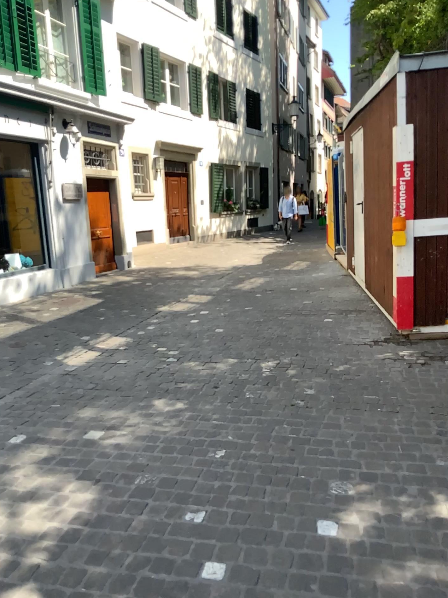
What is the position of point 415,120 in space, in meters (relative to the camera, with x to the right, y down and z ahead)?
(1.63, -1.52, 4.29)

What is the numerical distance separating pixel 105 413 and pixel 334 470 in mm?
1640

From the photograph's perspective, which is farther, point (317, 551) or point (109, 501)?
point (109, 501)

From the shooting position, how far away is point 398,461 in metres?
2.58

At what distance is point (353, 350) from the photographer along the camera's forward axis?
444 centimetres

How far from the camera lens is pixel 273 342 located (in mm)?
4840

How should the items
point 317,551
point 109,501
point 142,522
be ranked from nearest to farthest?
1. point 317,551
2. point 142,522
3. point 109,501

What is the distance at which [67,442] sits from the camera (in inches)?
120

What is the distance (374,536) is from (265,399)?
4.99 ft

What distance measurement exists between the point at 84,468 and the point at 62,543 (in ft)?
2.00

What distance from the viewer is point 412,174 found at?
14.3ft

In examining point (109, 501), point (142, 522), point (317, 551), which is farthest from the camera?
point (109, 501)

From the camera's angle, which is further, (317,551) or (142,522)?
(142,522)

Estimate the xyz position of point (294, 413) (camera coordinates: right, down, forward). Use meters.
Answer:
(0.45, 0.74, 3.24)

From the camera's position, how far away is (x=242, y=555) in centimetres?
199

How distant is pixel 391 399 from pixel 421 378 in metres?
0.46

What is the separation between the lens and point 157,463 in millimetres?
2731

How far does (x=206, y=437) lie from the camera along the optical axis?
3.00 meters

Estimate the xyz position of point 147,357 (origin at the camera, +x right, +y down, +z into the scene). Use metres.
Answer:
(-0.70, 0.54, 4.65)

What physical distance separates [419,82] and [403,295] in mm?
1833

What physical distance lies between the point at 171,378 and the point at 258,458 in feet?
4.92

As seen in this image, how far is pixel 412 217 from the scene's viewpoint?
175 inches
